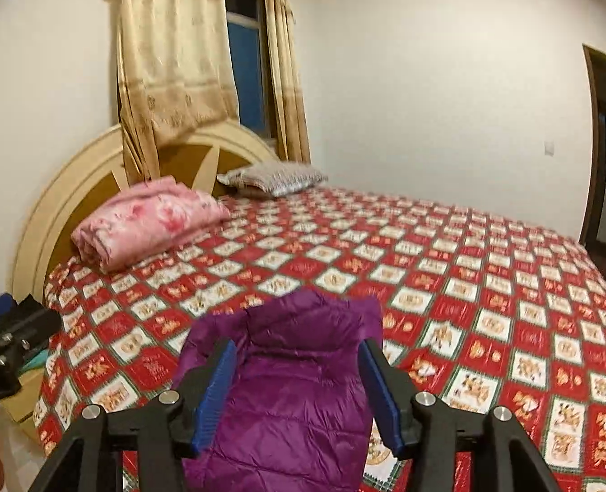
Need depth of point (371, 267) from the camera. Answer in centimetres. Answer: Estimated at 72.4 cm.
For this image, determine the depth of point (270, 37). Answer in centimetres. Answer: I'd estimate 165.7 cm.
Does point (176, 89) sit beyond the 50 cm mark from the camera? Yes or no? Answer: yes
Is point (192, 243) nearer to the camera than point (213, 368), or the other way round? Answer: Point (213, 368) sits closer.
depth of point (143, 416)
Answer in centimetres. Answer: 6.5 cm from the camera.
